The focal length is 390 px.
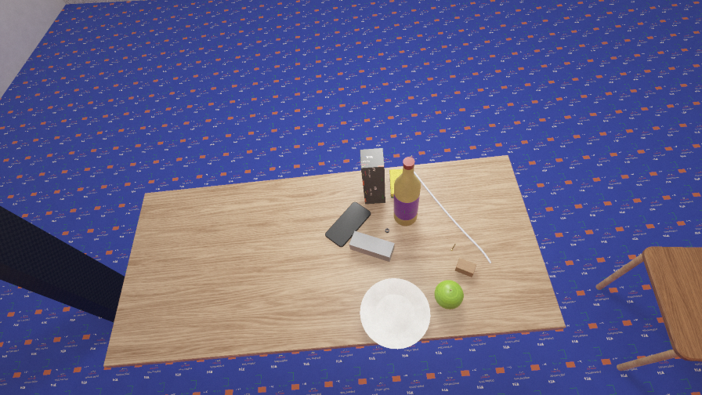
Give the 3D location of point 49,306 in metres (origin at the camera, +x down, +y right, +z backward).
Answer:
(0.619, -1.705, -2.212)

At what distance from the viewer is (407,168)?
1019 mm

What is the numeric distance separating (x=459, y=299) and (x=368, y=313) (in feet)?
0.839

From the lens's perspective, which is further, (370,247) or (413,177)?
(370,247)

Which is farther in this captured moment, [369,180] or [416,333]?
[369,180]

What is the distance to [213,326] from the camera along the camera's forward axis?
1147mm

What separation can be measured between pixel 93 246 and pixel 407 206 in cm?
215.1

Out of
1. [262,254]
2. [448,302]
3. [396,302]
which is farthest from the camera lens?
[262,254]

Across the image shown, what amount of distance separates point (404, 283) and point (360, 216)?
0.265 meters

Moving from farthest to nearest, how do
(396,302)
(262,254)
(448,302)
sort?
1. (262,254)
2. (396,302)
3. (448,302)

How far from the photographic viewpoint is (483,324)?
3.549ft

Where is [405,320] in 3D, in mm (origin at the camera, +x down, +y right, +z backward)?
(346, 154, -1103)

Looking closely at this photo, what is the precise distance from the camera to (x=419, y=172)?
1355 mm

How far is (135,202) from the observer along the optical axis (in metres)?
2.524

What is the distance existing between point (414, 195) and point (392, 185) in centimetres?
21.5

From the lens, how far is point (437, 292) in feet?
3.542

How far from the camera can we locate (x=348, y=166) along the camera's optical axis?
251.8cm

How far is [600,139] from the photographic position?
2451 mm

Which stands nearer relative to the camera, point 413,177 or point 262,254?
point 413,177

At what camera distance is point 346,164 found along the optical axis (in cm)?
252.5

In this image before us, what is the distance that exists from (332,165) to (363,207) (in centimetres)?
127.0

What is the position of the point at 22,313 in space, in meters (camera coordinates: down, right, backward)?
(0.653, -1.856, -2.208)

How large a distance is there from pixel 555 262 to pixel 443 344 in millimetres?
755
